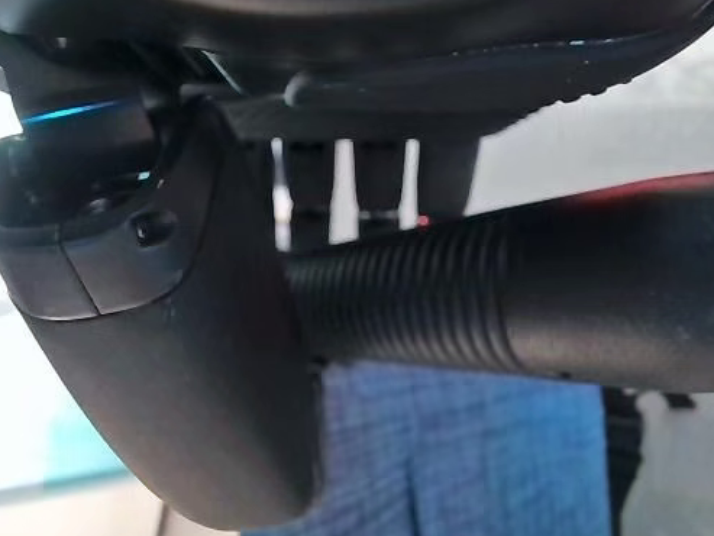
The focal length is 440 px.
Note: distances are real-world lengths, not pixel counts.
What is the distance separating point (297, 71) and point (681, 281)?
2.46 inches

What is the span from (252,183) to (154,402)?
0.039 m

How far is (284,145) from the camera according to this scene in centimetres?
11.8

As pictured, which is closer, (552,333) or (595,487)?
(552,333)

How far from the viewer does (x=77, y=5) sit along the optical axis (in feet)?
0.152

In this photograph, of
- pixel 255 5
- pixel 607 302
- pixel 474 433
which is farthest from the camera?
pixel 474 433

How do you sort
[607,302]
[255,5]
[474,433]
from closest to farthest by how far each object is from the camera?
1. [255,5]
2. [607,302]
3. [474,433]

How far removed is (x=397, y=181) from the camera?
14.1cm

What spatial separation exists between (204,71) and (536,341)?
2.75 inches

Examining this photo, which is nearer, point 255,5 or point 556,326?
point 255,5

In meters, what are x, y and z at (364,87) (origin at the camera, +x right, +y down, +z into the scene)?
(0.001, -0.026, 0.064)

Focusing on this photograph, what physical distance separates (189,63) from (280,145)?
0.189 feet

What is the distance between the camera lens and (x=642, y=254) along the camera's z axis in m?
0.070

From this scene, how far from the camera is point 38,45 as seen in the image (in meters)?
0.050

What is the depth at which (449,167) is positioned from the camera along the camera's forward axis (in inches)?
5.31

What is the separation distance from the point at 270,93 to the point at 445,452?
0.211m

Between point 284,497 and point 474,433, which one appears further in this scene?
point 474,433

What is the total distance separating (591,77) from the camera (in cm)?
6.7

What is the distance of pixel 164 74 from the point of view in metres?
0.060

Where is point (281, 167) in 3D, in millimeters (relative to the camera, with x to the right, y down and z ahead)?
(-22, -29, 126)

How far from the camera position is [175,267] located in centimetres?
5.8

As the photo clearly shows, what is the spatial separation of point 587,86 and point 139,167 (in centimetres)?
6.7

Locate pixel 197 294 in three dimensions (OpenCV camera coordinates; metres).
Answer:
(-0.023, 0.004, 0.061)
